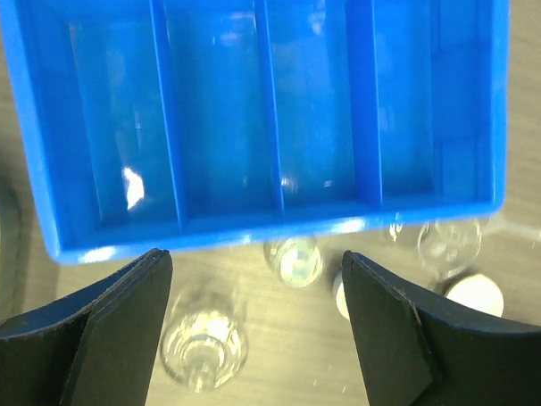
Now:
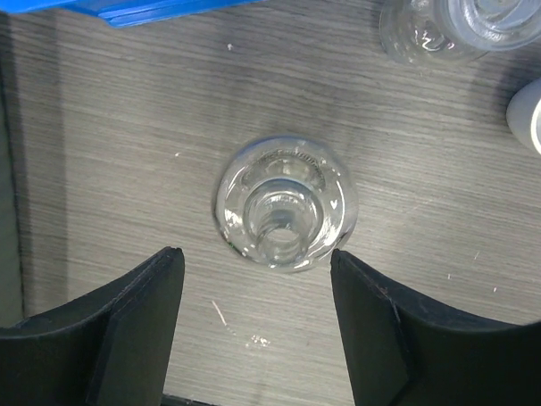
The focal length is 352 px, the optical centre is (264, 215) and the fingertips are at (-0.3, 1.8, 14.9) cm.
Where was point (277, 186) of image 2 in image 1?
[198, 340]
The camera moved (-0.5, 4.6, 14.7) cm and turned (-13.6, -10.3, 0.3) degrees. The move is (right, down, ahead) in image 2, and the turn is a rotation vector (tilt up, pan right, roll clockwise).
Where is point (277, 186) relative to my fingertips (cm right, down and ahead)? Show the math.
In image 1: (198, 340)
Lens distortion: small
Corrected for the turn = (198, 340) rotated by (13.6, 10.3, -0.3) degrees = (264, 250)
Disparity in y = 250 − 186 = 64 px
Pixels from centre = 250 − 215 = 35 px
Depth = (focal length × move down − pixels from centre × move ahead) / disparity = (352 × 4.6 − 35 × 14.7) / 64 = (1619.2 − 514.5) / 64 = 1104.7 / 64 = 17.3 cm
Right of the camera = (x − centre x) × depth / focal length = (277 − 264) × 17.3 / 352 = 0.6 cm
Down from the camera = (y − centre y) × depth / focal length = (186 − 215) × 17.3 / 352 = -1.4 cm
From the fingertips = (right, down, depth) − fingertips = (0.6, -1.4, 17.3) − (-0.3, 1.8, 14.9) = (0.9, -3.2, 2.4) cm
Would the fingertips close on that exact spot? no
